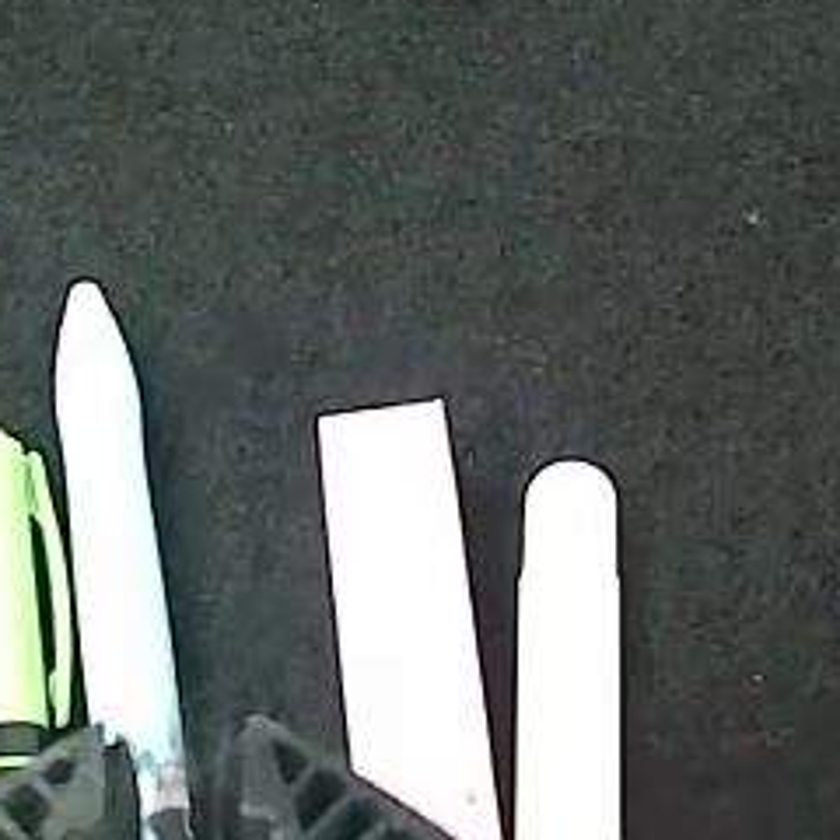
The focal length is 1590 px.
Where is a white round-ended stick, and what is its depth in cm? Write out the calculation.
Position in the image: (568, 698)
Opposite edges: (514, 713), (619, 712)
Span in pixels = sqrt((619 - 514)^2 + (713 - 712)^2) = 105 px
Physical span ≈ 1.3 cm
Distance from the camera = focal length * physical span / span in pixels = 1590 * 1.3 / 105 = 19.7 cm
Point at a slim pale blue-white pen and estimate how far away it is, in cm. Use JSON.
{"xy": [120, 558], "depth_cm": 20.0}
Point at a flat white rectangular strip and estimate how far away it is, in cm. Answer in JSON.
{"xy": [404, 628], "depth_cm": 19.8}
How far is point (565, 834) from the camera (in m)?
0.19
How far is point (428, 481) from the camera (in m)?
0.20
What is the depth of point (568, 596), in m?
0.20
